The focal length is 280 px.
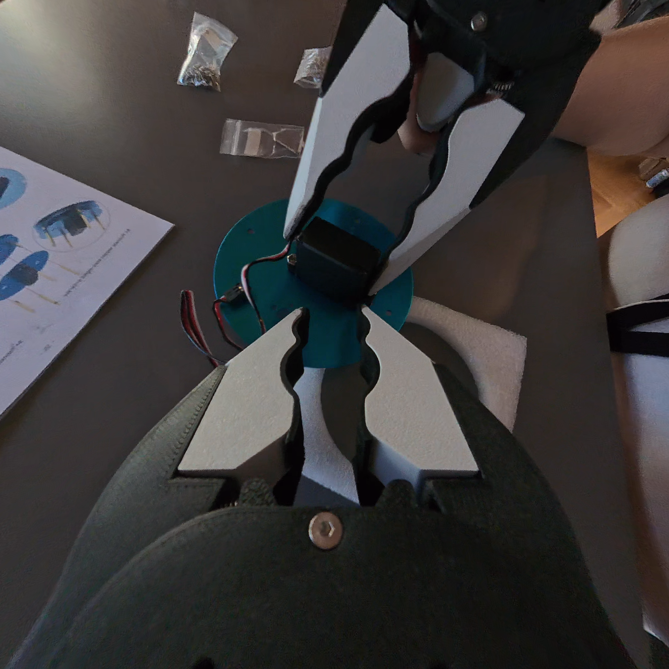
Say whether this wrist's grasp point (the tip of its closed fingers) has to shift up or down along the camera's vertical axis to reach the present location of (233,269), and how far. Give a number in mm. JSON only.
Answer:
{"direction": "up", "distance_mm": 23}

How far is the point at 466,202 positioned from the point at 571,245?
0.153 m

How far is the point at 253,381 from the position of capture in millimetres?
88

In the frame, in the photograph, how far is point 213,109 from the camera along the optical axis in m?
0.243

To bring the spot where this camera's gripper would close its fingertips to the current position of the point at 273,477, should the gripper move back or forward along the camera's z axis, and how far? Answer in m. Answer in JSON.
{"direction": "back", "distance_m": 0.081}

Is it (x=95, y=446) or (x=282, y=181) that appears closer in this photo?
(x=95, y=446)

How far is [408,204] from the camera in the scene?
0.223 meters

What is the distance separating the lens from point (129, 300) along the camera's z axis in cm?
17.4

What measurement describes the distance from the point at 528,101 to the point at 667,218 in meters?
0.173

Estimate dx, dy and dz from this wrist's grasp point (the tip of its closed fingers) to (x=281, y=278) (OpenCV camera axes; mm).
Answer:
(-31, -18, 12)

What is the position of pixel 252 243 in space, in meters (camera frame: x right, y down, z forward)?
(-0.050, -0.055, 0.170)

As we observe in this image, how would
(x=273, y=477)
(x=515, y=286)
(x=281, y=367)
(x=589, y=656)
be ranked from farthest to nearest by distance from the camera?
(x=515, y=286), (x=281, y=367), (x=273, y=477), (x=589, y=656)

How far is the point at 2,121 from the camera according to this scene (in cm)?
21.8

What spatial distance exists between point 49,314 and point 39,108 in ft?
0.632

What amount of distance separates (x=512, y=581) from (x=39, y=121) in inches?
14.80

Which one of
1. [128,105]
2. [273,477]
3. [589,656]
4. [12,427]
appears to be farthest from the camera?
[128,105]

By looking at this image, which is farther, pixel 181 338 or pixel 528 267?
pixel 528 267

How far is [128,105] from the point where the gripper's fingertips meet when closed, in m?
0.261

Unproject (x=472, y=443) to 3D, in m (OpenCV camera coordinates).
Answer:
(0.034, 0.027, 0.069)

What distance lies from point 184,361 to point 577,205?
0.326m

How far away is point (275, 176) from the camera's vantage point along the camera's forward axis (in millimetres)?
221

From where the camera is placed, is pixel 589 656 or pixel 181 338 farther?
pixel 181 338

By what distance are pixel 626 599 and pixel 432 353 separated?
0.151 meters

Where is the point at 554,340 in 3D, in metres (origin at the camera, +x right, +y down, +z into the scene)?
(0.148, 0.004, 0.189)

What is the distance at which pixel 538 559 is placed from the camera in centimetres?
4.9

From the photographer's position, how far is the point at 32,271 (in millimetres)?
175

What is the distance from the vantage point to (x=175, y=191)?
20.7 cm
